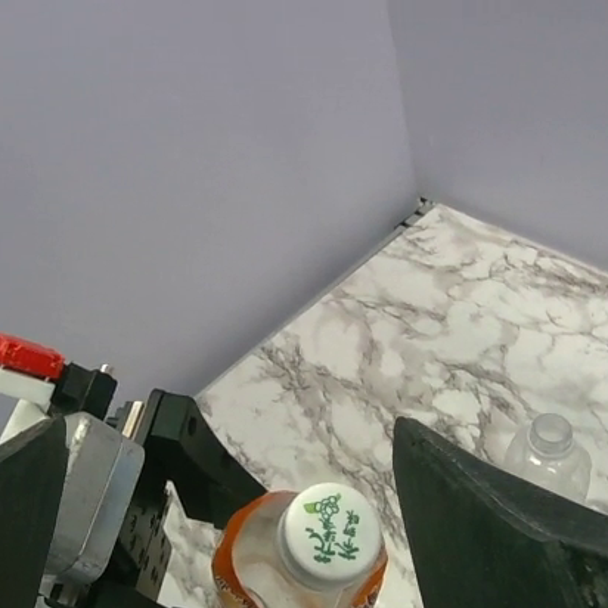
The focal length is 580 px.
The gripper is, relative to the bottle located at (298,564) in this image, on the left.
In image coordinates, the gripper lies on the following side of the cap located at (331,530): left.
